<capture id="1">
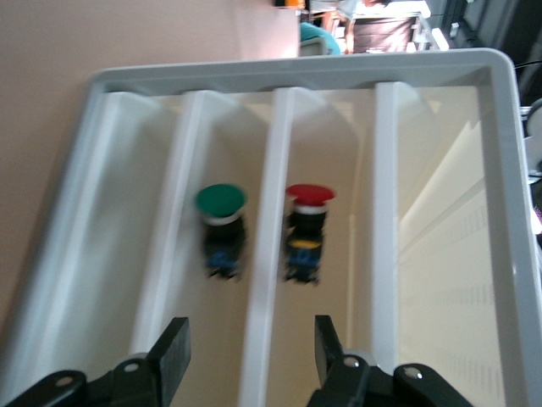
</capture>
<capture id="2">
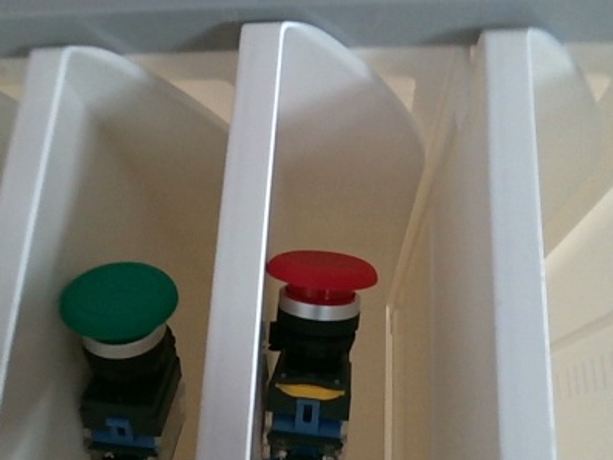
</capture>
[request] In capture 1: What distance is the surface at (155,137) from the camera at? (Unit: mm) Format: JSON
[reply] {"value_mm": 286}
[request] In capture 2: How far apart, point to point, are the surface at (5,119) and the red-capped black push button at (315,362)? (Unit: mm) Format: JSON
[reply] {"value_mm": 142}
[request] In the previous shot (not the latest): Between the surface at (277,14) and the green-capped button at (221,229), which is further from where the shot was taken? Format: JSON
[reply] {"value": "surface at (277,14)"}
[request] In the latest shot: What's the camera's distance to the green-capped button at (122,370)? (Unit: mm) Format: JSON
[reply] {"value_mm": 194}
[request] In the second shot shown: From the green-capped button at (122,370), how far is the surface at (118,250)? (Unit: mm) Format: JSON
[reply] {"value_mm": 49}
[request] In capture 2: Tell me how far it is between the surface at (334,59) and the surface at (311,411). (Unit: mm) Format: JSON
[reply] {"value_mm": 116}
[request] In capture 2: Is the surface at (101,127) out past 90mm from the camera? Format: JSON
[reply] {"value": true}
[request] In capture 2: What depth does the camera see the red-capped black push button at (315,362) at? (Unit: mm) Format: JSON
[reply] {"value_mm": 207}
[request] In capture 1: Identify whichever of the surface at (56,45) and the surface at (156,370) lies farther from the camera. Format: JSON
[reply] {"value": "surface at (56,45)"}
